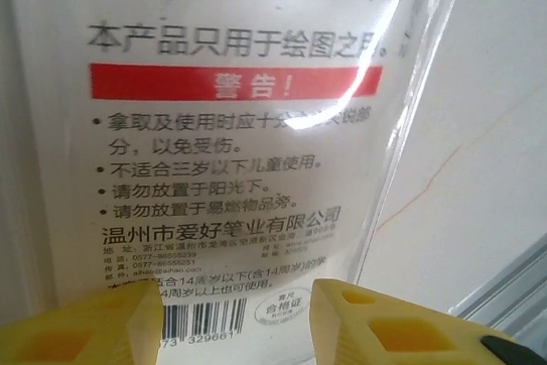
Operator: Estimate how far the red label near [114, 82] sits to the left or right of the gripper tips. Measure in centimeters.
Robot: 2cm to the left
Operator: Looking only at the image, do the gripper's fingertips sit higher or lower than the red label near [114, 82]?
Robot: lower
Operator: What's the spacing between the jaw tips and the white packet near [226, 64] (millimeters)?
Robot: 56mm
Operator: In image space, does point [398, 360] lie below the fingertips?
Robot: yes
